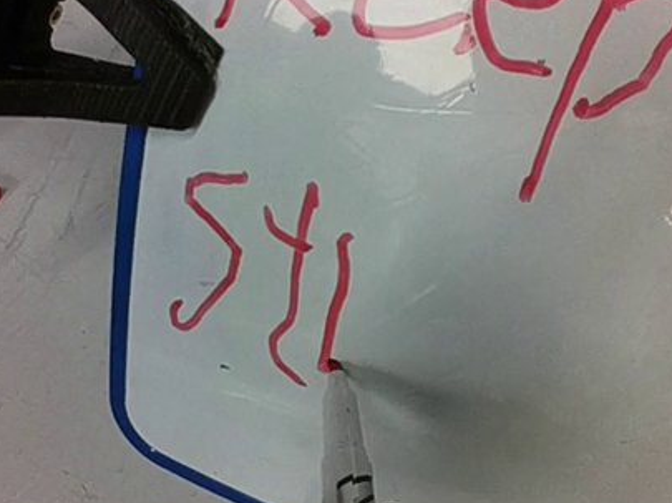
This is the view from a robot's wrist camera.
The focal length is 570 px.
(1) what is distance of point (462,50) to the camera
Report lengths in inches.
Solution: 4.3 inches.
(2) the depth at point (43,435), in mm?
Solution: 206 millimeters.
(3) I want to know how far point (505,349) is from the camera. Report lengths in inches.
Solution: 5.2 inches.
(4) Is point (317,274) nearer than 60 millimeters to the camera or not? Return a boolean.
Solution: False
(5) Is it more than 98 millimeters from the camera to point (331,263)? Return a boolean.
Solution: True
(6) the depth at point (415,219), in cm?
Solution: 12.6 centimeters.
